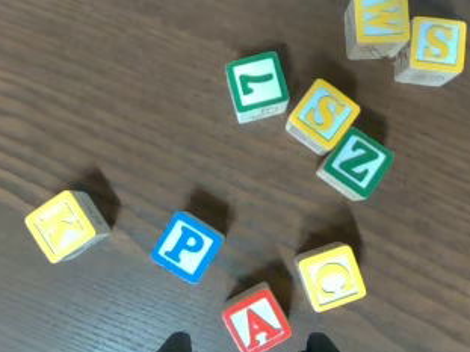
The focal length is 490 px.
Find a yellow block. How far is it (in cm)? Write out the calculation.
Location: (327, 268)
Endpoints: (321, 247), (339, 303)
Apparent size = sqrt((339 - 321)^2 + (303 - 247)^2) = 59 px
Actual size ≈ 3.2 cm
Distance from the camera = focal length * actual size / apparent size = 490 * 3.2 / 59 = 26.6 cm
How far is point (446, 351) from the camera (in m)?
0.29
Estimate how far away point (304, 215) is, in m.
0.30
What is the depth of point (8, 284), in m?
0.30
